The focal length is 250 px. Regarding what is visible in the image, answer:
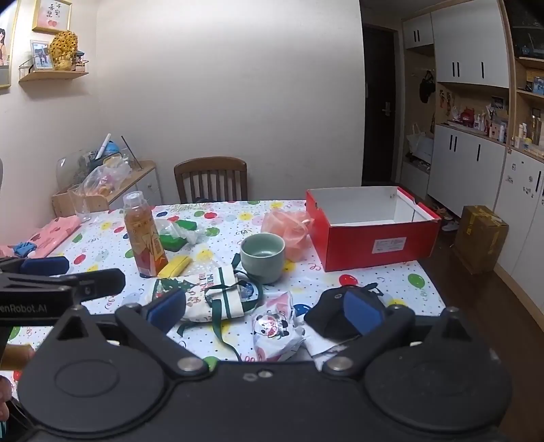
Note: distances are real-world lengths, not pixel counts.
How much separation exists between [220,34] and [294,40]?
16.61 inches

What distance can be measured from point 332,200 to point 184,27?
1.32 m

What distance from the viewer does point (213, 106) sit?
4.253 ft

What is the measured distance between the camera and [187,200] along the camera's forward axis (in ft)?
5.06

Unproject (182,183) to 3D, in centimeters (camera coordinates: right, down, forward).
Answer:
(-50.6, -29.7, 146.4)

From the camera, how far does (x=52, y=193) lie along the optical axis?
85.5cm

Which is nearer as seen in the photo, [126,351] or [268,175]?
[126,351]

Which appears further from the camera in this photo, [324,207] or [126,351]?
[324,207]

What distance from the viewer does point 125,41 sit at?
1027mm

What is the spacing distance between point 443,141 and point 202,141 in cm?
226.9

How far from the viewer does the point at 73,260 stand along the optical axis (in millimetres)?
589

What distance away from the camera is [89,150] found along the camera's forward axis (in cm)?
116.0

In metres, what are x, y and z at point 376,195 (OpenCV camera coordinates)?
(0.313, -0.104, 0.665)

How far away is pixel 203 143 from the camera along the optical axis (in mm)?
1401

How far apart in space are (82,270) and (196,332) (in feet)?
1.36

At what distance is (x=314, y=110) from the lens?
1329 millimetres

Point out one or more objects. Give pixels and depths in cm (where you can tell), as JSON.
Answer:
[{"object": "peach mesh puff", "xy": [289, 231]}, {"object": "open red box", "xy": [374, 241], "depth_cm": 48.3}, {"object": "wooden chair", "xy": [211, 180], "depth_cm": 149.4}, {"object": "drinking glass", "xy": [79, 202]}]

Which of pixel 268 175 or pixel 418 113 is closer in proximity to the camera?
pixel 268 175
